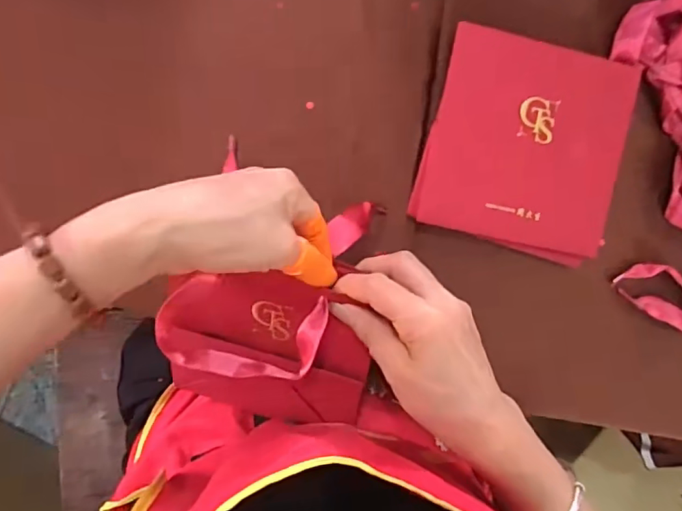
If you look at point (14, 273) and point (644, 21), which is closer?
point (14, 273)

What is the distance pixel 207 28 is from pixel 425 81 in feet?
0.507

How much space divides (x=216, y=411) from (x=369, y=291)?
182mm

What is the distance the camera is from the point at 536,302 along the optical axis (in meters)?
0.436

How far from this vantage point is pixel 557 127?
0.371 m

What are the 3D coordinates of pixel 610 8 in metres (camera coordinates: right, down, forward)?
(0.203, -0.185, 0.392)

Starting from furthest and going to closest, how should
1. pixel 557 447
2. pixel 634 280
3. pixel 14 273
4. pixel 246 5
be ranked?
pixel 557 447
pixel 634 280
pixel 246 5
pixel 14 273

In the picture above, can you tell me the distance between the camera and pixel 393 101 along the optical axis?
37.7 cm

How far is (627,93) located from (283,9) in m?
0.248

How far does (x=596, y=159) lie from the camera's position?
375 mm

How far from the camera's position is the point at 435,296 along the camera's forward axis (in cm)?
28.9

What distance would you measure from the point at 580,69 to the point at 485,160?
0.088 metres

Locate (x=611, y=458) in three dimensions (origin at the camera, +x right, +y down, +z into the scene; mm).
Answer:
(365, 274, 679)

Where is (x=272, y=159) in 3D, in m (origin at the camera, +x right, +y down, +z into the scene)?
(-0.048, -0.067, 0.372)

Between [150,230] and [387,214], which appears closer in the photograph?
[150,230]

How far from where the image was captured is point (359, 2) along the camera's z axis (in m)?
0.374

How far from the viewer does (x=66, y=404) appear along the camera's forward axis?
0.587 metres

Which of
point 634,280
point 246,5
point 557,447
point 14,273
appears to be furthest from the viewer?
point 557,447

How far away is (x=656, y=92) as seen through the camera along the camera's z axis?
39.4 centimetres

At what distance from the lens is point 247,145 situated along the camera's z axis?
0.368 m

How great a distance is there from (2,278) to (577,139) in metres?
0.357

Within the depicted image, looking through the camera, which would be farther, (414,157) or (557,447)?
(557,447)

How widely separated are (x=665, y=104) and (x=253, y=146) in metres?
0.312
